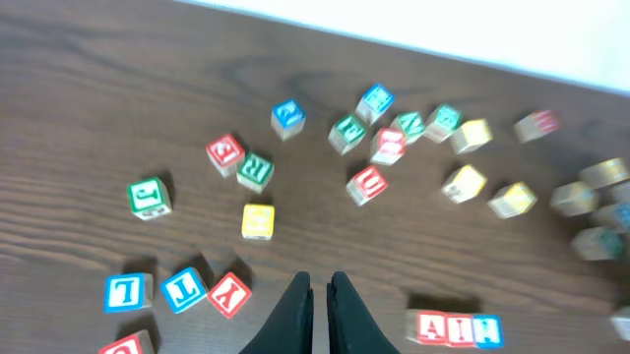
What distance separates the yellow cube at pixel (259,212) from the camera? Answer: 32.3 centimeters
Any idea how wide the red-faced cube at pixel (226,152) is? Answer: 3.3 centimeters
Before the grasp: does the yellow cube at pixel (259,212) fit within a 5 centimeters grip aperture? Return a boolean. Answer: True
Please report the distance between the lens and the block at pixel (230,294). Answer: 29.4 centimeters
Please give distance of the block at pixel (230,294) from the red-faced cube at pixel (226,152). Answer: 14.1 centimeters
